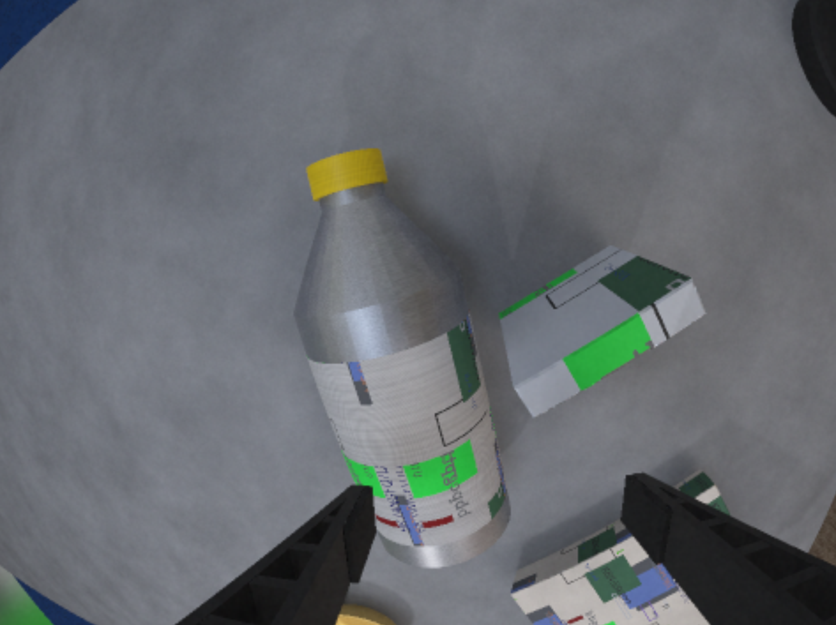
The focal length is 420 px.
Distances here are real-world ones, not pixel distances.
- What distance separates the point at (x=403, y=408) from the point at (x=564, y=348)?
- About 5.8 centimetres.
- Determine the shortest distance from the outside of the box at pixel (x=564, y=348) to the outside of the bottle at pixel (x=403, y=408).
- About 1.1 centimetres.
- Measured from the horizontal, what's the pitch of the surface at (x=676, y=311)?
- About 0 degrees.
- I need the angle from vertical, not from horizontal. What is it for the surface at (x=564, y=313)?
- About 0 degrees.
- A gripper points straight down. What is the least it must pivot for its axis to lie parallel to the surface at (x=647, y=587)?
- About 68 degrees.
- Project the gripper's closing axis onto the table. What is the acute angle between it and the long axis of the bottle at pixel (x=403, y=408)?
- About 78 degrees.
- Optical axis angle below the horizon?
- About 73 degrees.
